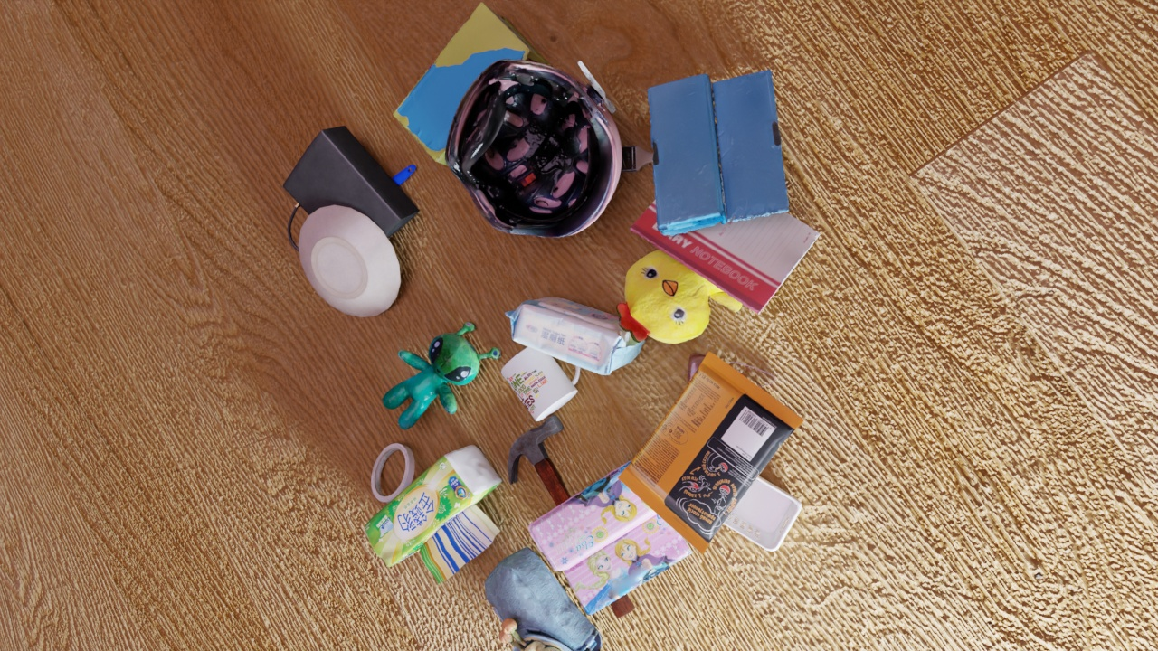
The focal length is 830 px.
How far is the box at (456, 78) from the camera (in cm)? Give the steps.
Opposite edges: (514, 29), (413, 136)
Real span ≈ 22.1 cm
Span in pixels = √((514 - 413)² + (136 - 29)²) = 147 px
Distance = focal length · real span / span in pixels = 830 · 22.1 / 147 = 124.8 cm
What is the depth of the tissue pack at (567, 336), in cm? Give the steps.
Opposite edges: (509, 311), (636, 356)
Real span ≈ 19.2 cm
Span in pixels = √((636 - 509)² + (356 - 311)²) = 135 px
Distance = focal length · real span / span in pixels = 830 · 19.2 / 135 = 118.0 cm
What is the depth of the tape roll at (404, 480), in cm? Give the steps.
Opposite edges: (391, 443), (391, 501)
Real span ≈ 9.1 cm
Span in pixels = 501 - 443 = 58 px
Distance = focal length · real span / span in pixels = 830 · 9.1 / 58 = 130.2 cm
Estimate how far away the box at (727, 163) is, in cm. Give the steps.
Opposite edges: (702, 74), (720, 224)
Real span ≈ 20.3 cm
Span in pixels = √((720 - 702)² + (224 - 74)²) = 151 px
Distance = focal length · real span / span in pixels = 830 · 20.3 / 151 = 111.6 cm
